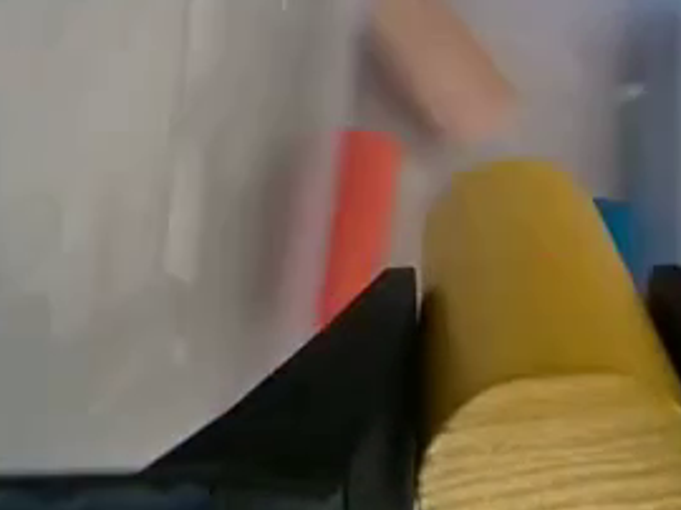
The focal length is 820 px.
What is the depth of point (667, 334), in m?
0.091
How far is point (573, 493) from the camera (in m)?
0.079
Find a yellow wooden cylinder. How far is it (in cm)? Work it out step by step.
Pixel: (566, 473)
Opposite edges: (427, 381), (677, 381)
Span in the image = 677 - 427 = 250 px
Physical span ≈ 2.5 cm
Depth = focal length × physical span / span in the image = 820 × 2.5 / 250 = 8.2 cm
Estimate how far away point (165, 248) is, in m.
0.253
